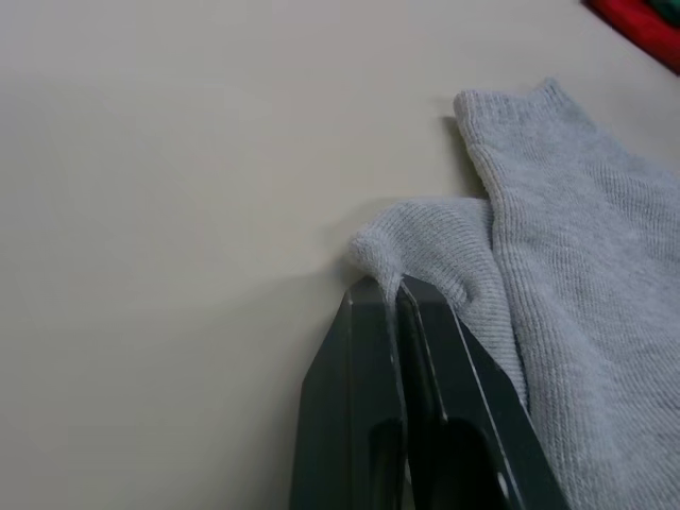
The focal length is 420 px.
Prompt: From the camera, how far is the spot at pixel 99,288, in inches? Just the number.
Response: 3.2

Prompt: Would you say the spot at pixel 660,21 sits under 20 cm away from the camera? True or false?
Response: false

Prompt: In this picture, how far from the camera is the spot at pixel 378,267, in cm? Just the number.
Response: 9.0

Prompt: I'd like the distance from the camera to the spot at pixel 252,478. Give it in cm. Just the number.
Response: 7.4

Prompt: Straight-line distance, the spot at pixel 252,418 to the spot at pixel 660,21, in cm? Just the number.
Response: 33.7

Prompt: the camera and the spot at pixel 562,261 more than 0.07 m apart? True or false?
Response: true

